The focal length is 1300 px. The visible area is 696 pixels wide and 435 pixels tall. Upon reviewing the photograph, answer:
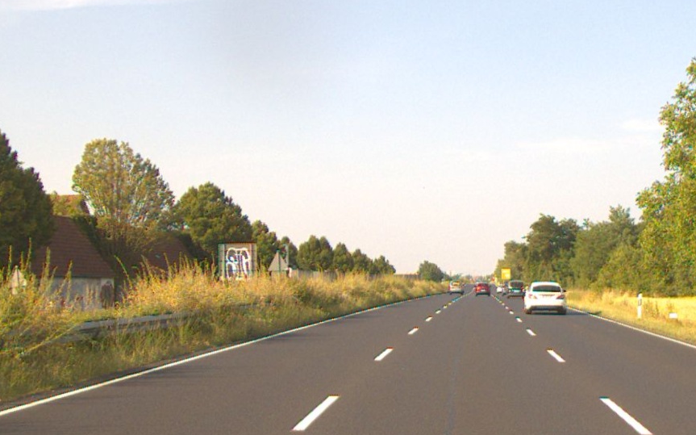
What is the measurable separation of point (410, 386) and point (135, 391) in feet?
12.2

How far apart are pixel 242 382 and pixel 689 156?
26.0m

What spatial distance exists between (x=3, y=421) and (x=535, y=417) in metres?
5.74

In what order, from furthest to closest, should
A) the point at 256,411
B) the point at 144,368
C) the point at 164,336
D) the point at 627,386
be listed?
the point at 164,336 → the point at 144,368 → the point at 627,386 → the point at 256,411

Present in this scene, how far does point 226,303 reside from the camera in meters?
34.3

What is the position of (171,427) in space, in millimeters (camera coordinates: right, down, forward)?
(-1802, 2057, 13553)

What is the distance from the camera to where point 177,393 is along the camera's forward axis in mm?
17437

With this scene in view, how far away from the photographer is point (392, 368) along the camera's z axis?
21.9 metres

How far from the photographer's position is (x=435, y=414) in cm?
1457

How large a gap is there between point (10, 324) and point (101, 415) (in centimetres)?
396

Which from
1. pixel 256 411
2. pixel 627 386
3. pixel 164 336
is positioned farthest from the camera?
pixel 164 336

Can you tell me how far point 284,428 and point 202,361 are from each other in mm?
10805

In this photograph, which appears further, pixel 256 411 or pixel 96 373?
pixel 96 373

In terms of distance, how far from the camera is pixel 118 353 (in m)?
22.5

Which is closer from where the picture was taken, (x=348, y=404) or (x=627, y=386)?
(x=348, y=404)

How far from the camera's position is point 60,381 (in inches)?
756

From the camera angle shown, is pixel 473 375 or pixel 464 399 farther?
pixel 473 375

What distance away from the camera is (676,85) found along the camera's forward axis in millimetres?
42276

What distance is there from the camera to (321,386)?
1818cm

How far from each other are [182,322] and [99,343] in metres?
10.3

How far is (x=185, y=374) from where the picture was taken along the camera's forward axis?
816 inches

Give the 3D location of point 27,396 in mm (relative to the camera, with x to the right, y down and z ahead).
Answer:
(-4044, 2177, 16976)

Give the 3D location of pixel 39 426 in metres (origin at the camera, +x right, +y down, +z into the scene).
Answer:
(-3.18, 2.08, 13.88)
